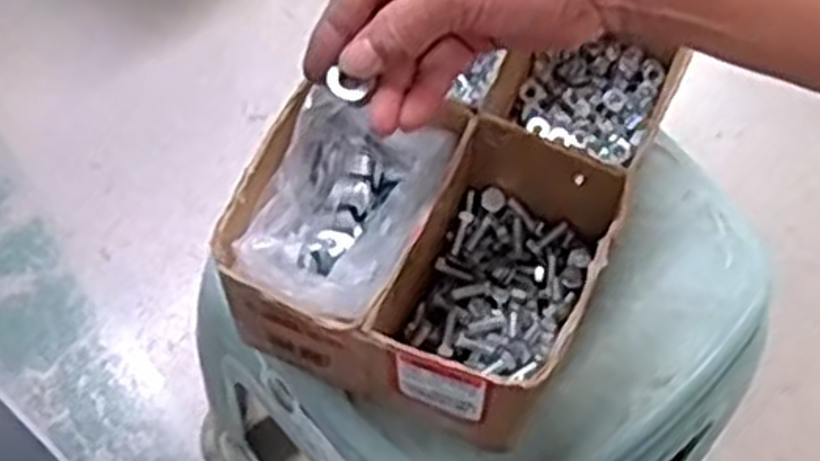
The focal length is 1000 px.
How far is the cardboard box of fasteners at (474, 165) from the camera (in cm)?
56.3
